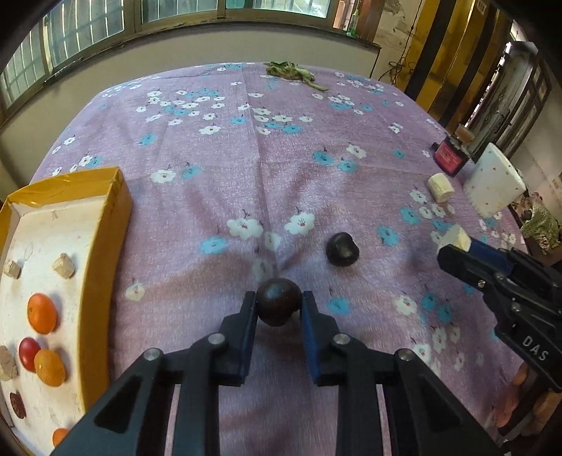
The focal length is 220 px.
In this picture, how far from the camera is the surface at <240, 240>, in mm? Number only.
157
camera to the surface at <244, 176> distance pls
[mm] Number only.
196
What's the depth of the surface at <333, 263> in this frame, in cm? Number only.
16.2
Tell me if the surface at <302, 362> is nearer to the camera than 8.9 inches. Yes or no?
yes
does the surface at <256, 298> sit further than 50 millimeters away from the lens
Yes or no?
yes
